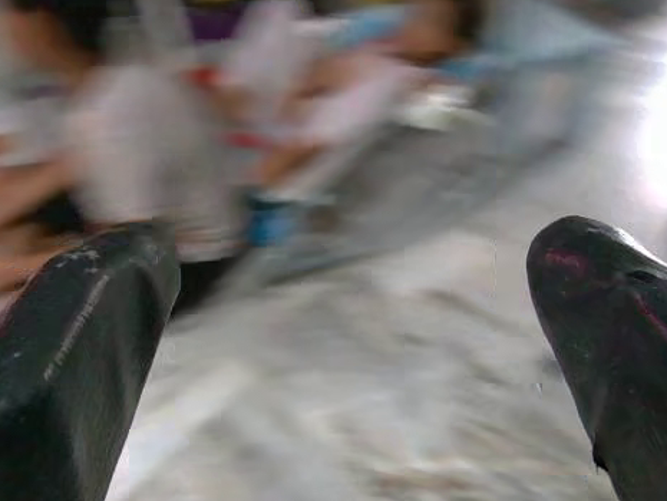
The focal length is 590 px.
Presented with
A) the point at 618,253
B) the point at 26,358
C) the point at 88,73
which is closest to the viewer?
the point at 26,358

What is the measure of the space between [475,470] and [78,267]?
3.129ft

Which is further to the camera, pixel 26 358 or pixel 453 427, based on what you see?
pixel 453 427

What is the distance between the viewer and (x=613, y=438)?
0.080 meters

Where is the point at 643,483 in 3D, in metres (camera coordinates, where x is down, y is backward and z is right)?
(0.029, -0.074, 0.038)

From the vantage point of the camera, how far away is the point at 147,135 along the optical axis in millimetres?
859

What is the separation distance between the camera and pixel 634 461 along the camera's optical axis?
7.6 centimetres

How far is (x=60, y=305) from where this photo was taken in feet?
0.220

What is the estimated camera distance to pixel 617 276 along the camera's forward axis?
78mm

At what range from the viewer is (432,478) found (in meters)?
0.914

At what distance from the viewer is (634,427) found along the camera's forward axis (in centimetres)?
7.4

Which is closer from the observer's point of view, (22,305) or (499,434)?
(22,305)

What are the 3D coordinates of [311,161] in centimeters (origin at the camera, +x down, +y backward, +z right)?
(-16.0, -105.0, -3.9)

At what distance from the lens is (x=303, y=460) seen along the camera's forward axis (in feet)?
3.000

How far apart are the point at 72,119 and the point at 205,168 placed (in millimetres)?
214

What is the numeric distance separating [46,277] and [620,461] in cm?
7.8

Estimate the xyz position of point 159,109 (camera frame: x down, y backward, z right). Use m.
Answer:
(-0.212, -0.868, -0.262)

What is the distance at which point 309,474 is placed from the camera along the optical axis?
90.0cm

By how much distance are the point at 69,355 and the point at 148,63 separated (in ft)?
2.931

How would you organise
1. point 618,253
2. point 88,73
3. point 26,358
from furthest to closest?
point 88,73 > point 618,253 > point 26,358

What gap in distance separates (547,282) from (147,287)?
0.208ft

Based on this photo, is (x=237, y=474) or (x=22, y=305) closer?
(x=22, y=305)

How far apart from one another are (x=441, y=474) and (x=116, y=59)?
2.605 ft
